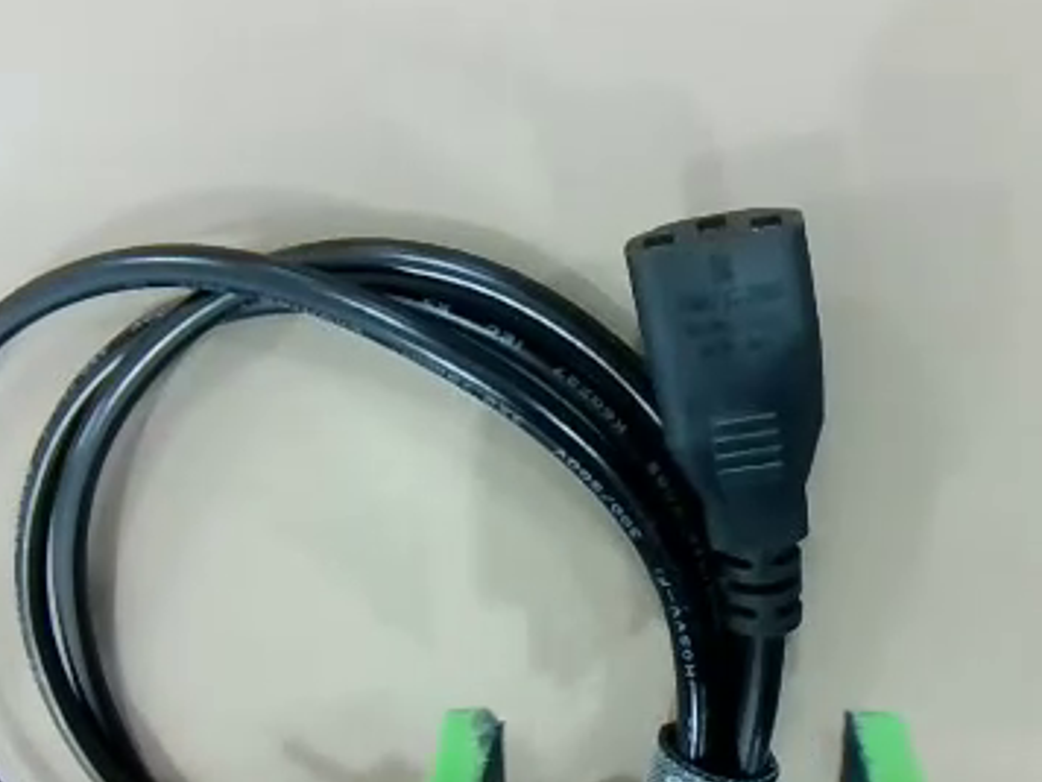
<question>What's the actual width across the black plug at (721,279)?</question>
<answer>About 2.0 cm.</answer>
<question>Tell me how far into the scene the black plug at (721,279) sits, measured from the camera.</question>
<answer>13.0 cm, roughly.</answer>
